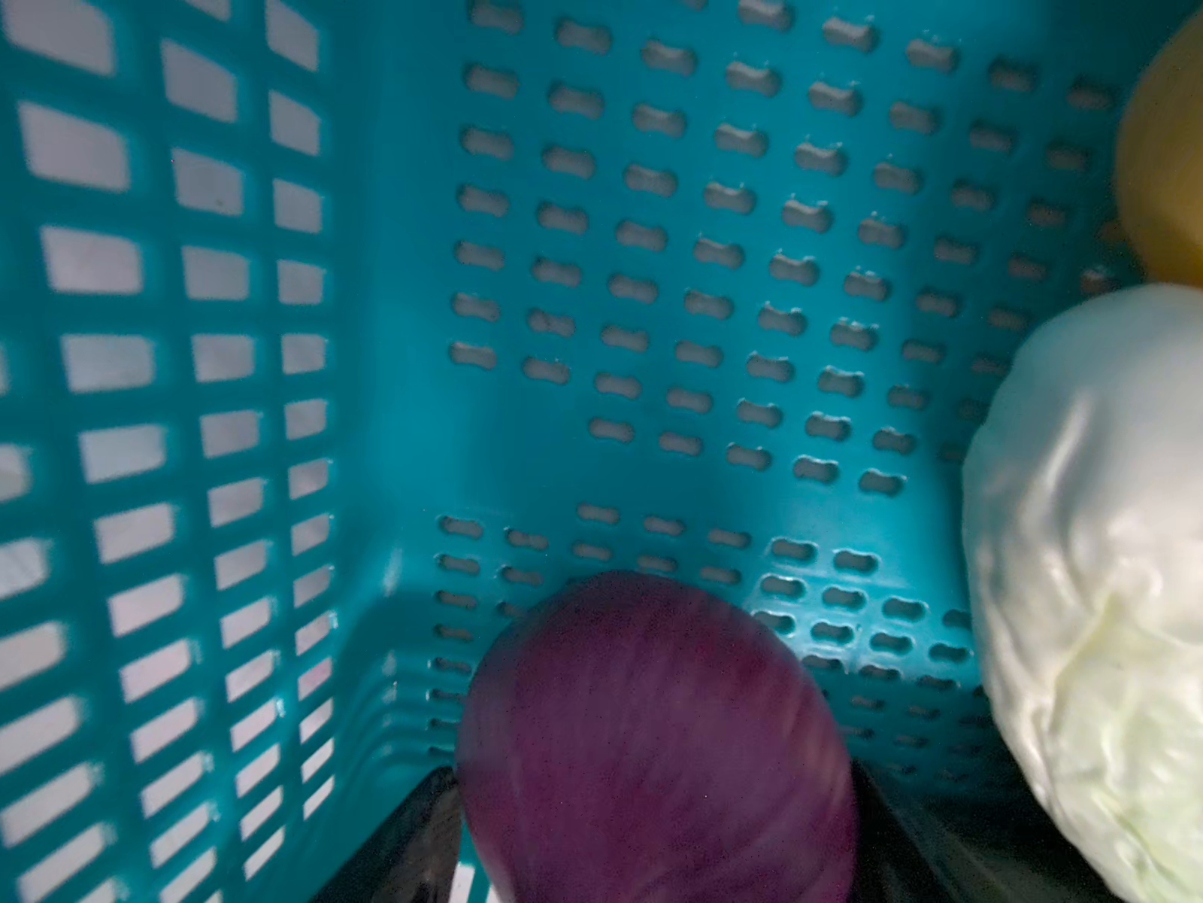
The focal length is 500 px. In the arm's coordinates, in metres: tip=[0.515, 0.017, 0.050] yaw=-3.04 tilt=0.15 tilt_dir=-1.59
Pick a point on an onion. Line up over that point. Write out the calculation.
Onion: pixel (653, 760)
Spot straight below the gripper: (644, 663)
Gap right in the picture ~ 0.000 m
Gap up in the picture ~ 0.018 m (measured in the arm's xy plane; from this camera angle, the point appears below the landing spot)
Picture right, in the arm's axes = (cos(yaw), sin(yaw)) = (cos(-3.04), sin(-3.04)) = (-0.995, -0.101)
Picture up, in the arm's axes = (-sin(yaw), cos(yaw)) = (0.101, -0.995)
Move = gap right * picture right + gap up * picture up = 0.000 * (-0.995, -0.101) + 0.018 * (0.101, -0.995) = (0.002, -0.018) m
Goal = tip + move = (0.515, 0.017) + (0.002, -0.018) = (0.517, -0.001) m
Length of the move = sqrt(0.002**2 + (-0.018)**2) = 0.018 m
Lined up before moving (within 0.02 m)? 0.018 < 0.02, so yes
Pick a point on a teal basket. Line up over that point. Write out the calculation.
Teal basket: pixel (437, 305)
Spot straight below the gripper: (644, 663)
Gap right in the picture ~ -0.042 m
Gap up in the picture ~ 0.080 m
Picture right, in the arm's axes = (cos(yaw), sin(yaw)) = (cos(-3.04), sin(-3.04)) = (-0.995, -0.101)
Picture up, in the arm's axes = (-sin(yaw), cos(yaw)) = (0.101, -0.995)
Move = gap right * picture right + gap up * picture up = -0.042 * (-0.995, -0.101) + 0.080 * (0.101, -0.995) = (0.050, -0.075) m
Goal = tip + move = (0.515, 0.017) + (0.050, -0.075) = (0.565, -0.058) m
Length of the move = sqrt(0.050**2 + (-0.075)**2) = 0.090 m
Lined up before moving (within 0.02 m)? 0.090 >= 0.02, so no
